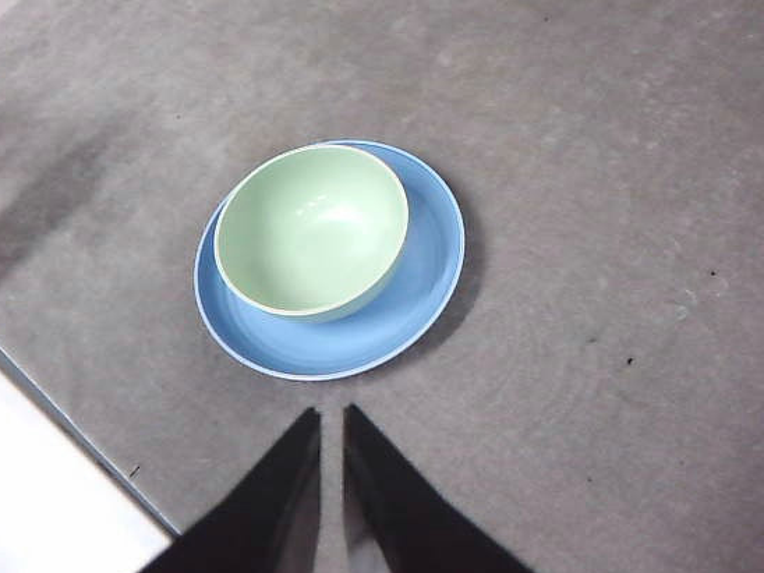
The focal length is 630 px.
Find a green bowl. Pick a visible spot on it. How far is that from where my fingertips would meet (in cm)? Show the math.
Where the fingertips would meet: at (333, 427), depth: about 12.3 cm
Green bowl: at (312, 226), depth: about 48.2 cm
Forward = object depth - fingertip depth = 48.2 - 12.3 = 35.9 cm
Right of the fingertips: about -1.3 cm
Down from the fingertips: about -6.8 cm
Straight-line distance = sqrt(forward^2 + right^2 + down^2) = sqrt(35.9^2 + (-1.3)^2 + (-6.8)^2) = 36.6 cm
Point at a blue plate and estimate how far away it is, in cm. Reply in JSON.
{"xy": [287, 349], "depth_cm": 44.4}
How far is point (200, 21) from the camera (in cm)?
65.7
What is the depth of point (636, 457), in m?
0.36
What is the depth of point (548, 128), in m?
0.49
